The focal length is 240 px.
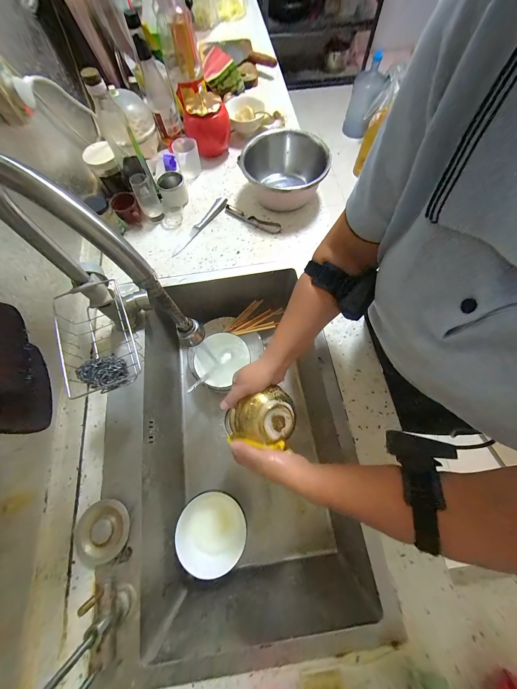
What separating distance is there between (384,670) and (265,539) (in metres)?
0.26

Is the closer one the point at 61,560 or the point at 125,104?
the point at 61,560

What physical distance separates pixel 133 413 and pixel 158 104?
92.1 cm

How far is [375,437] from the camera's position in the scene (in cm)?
42.3

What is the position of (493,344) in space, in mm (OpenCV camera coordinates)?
(193, 0, 194)

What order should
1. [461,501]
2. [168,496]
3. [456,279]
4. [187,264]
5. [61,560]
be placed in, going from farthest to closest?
[187,264]
[168,496]
[61,560]
[461,501]
[456,279]

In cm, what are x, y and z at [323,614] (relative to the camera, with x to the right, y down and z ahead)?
(10.1, 42.3, 37.0)

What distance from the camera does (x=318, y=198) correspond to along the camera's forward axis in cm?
63.1

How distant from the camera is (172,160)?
0.69 m

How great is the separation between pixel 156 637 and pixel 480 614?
489 millimetres

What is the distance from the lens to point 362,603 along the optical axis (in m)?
0.37

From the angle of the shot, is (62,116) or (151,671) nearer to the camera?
(151,671)

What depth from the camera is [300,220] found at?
2.033 feet

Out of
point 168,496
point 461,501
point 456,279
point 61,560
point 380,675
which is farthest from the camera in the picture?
point 168,496

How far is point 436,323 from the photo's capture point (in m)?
0.23

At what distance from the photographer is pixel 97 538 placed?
375 millimetres

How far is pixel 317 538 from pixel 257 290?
1.955ft

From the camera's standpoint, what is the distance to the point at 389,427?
1.407 ft

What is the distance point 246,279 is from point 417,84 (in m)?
0.43

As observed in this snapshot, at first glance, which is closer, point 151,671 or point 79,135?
point 151,671

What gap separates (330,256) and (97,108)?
55.0 cm

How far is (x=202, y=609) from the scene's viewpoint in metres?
0.42

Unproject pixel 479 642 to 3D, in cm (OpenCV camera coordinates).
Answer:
(30.8, 41.7, 33.0)
